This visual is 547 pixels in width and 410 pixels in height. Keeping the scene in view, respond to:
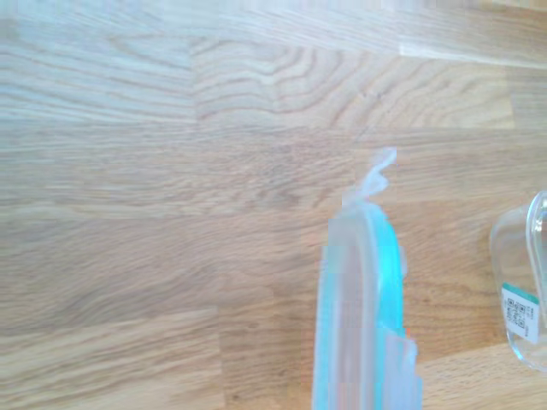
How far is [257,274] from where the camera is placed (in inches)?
11.30

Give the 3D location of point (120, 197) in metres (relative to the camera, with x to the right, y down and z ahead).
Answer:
(-0.082, -0.005, 0.261)

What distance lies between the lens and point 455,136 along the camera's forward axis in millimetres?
367

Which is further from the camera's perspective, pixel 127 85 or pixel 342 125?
pixel 342 125

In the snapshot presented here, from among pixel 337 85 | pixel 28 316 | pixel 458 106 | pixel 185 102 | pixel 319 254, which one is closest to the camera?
pixel 28 316

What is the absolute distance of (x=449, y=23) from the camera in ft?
1.254

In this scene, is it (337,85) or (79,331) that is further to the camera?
(337,85)

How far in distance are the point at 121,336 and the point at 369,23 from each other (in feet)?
0.828

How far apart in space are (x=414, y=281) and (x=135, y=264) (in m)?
0.176

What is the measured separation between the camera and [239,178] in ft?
0.956

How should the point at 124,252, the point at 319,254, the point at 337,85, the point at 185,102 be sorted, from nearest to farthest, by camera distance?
the point at 124,252 < the point at 185,102 < the point at 319,254 < the point at 337,85

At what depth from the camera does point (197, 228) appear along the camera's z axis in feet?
0.907

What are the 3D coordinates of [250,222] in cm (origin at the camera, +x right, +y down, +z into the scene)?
(-1.7, 0.8, 29.0)

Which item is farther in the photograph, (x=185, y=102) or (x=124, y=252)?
(x=185, y=102)

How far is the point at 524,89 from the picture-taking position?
40.6 centimetres

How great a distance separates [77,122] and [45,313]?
9.4 cm

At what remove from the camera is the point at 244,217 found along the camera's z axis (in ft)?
0.947

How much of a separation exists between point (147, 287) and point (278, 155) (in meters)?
0.107

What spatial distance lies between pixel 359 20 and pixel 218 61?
0.359 ft

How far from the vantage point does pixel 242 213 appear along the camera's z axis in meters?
0.289

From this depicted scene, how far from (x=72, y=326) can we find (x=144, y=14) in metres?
0.168

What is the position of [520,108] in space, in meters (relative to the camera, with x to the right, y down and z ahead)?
(0.186, -0.077, 0.401)

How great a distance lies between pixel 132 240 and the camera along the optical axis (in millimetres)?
261
